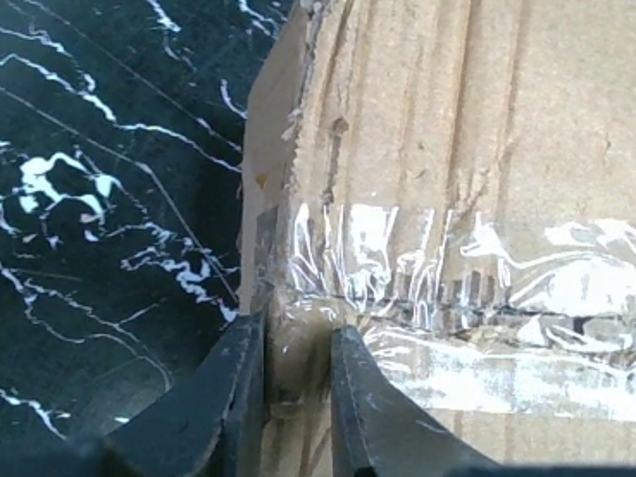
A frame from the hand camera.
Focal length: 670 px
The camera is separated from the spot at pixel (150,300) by 0.306 m.
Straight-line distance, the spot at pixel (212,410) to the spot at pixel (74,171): 0.241 m.
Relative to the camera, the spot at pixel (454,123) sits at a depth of 0.149 m.
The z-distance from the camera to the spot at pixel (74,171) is 0.301 m.
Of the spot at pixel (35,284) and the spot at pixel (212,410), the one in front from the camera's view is the spot at pixel (212,410).
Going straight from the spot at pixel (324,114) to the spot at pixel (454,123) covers 0.029 m.
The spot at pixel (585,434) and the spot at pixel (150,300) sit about 0.206 m from each other.
